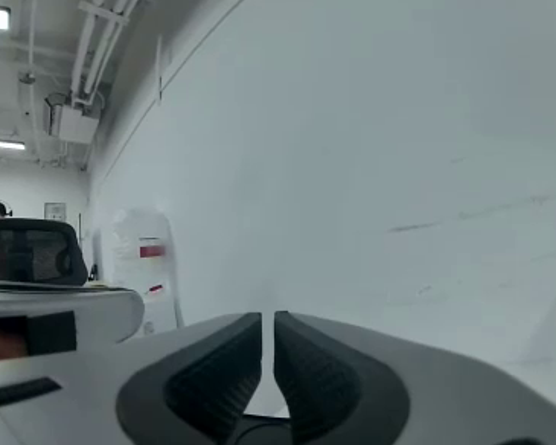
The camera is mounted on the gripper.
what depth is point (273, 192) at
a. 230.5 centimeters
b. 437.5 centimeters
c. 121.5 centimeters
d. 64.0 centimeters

d.

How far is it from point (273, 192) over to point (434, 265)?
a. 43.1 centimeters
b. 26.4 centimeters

a.

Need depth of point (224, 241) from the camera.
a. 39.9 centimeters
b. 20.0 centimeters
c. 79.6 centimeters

c.

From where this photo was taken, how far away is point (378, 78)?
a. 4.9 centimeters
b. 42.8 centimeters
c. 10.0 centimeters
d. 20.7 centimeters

b.

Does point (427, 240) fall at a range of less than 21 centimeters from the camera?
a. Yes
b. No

b.

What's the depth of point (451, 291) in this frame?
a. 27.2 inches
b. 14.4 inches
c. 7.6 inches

b.

